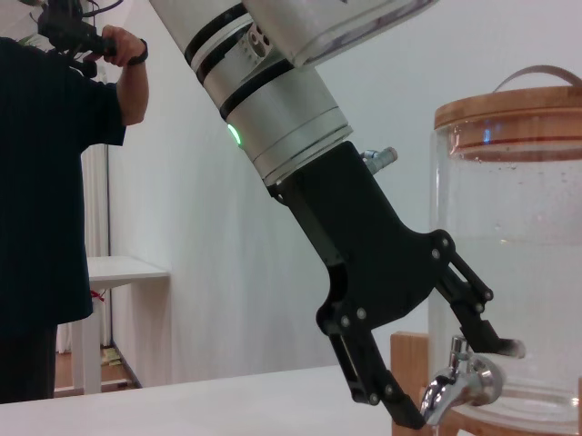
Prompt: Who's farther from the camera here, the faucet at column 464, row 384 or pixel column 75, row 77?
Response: pixel column 75, row 77

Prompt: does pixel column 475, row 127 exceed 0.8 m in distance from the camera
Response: No.

